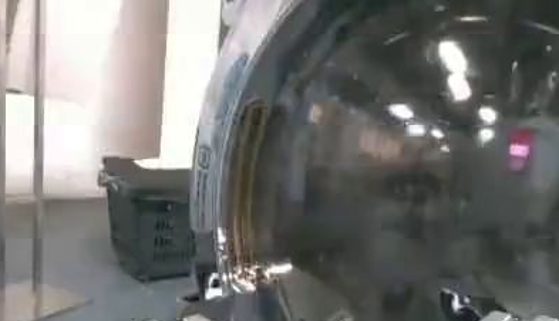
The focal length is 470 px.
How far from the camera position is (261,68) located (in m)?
0.470

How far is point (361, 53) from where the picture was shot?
0.433 metres

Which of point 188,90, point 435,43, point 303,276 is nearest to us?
point 435,43

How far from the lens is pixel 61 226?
241.9 cm

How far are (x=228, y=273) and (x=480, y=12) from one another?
1.145 feet

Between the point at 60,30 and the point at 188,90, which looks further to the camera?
the point at 188,90

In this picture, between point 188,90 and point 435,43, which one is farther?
point 188,90

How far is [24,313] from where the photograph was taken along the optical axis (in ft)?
4.644

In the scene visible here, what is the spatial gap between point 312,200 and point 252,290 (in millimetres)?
119

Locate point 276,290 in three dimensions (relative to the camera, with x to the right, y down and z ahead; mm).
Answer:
(-2, 145, 518)

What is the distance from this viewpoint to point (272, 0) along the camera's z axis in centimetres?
44.7

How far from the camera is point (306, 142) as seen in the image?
0.492m

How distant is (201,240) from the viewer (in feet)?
1.715

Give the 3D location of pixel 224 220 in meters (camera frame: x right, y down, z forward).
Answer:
(-0.058, 0.065, 0.506)

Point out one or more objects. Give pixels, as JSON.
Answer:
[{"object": "glass", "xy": [498, 162]}]

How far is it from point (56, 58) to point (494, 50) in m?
1.503

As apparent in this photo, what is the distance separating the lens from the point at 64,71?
1.589 metres

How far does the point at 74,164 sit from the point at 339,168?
2.948 meters
